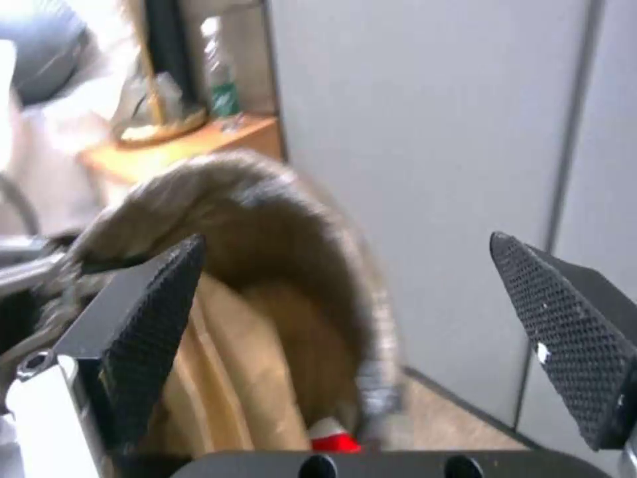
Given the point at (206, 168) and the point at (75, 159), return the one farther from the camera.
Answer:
The point at (75, 159).
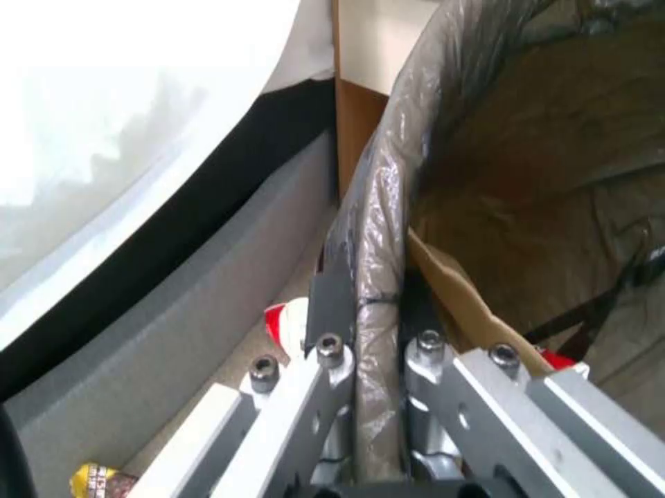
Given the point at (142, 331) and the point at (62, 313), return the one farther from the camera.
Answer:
The point at (142, 331).
